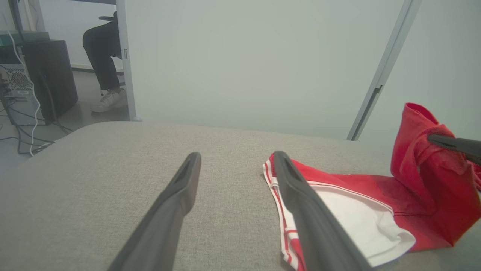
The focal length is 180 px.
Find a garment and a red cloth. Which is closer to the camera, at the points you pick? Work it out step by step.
Garment: at (100, 37), depth ~ 126.6 cm
Red cloth: at (430, 194), depth ~ 27.5 cm
Compare the depths: 27.5 < 126.6
Answer: red cloth
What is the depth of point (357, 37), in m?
0.679
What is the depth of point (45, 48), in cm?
100.4
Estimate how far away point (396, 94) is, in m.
0.796
